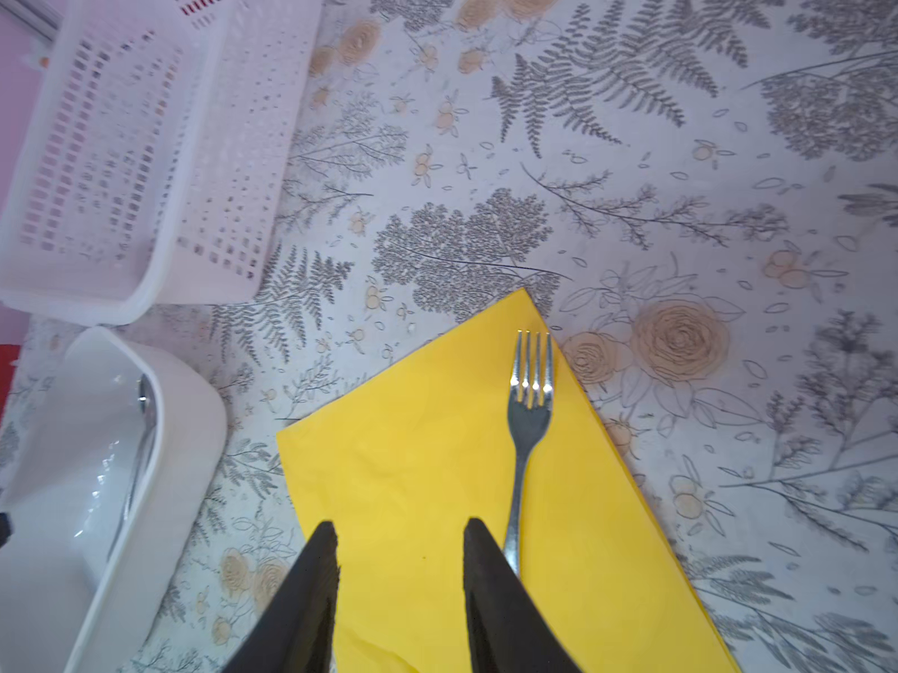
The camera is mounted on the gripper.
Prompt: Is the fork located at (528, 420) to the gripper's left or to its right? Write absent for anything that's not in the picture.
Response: Right

